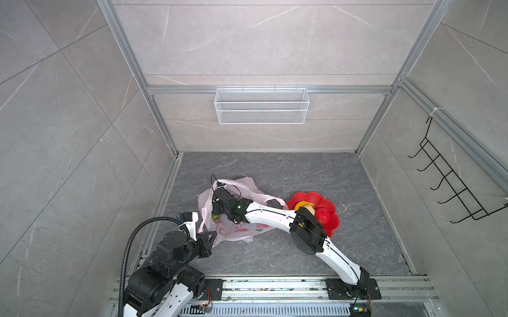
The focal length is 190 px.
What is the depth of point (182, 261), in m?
0.503
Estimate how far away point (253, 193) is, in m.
0.772
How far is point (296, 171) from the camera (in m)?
1.140
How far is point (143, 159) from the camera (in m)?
0.953
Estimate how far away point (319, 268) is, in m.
0.804
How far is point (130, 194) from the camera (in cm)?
84.3
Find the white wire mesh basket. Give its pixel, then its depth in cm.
(287, 107), 90.6 cm
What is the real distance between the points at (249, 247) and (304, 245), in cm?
36.1
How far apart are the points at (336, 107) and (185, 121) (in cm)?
84.0
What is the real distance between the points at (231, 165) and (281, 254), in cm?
57.2
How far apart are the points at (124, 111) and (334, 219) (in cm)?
104.6
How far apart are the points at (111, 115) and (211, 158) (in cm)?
55.3
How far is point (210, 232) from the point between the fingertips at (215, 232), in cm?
3.3
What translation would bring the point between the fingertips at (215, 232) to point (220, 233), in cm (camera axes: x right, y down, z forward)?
0.5, 2.6, 6.6
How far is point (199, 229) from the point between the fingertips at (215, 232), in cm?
7.2
